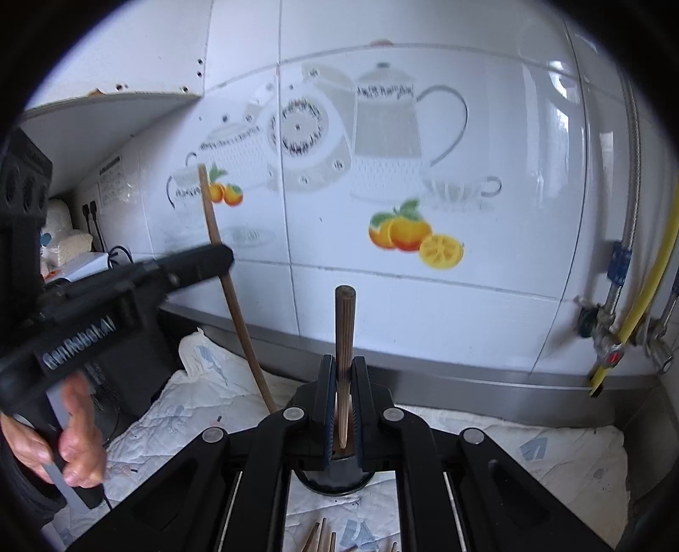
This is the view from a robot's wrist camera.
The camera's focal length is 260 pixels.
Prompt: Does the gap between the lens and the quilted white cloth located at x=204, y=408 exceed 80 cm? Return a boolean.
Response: false

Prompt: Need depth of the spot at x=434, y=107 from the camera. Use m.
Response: 0.187 m

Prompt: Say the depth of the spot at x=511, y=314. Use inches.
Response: 9.9 in

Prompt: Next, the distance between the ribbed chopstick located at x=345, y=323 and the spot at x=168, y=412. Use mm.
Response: 437 mm

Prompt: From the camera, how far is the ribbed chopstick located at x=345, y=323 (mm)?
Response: 96 mm

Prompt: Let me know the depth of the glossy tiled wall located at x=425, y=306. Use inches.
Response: 11.2 in

